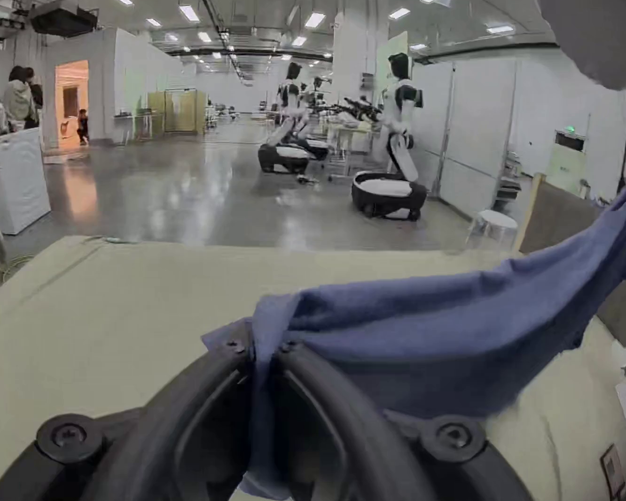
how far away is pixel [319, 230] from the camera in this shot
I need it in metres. 2.193 m from the camera.
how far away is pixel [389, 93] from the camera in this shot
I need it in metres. 2.127 m from the camera.
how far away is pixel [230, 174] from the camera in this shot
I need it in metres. 3.423 m from the camera.
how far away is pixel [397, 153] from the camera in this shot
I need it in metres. 2.359 m from the camera.
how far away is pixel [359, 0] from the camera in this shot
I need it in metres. 3.977 m from the camera.
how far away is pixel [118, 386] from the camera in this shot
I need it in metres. 0.356 m from the camera.
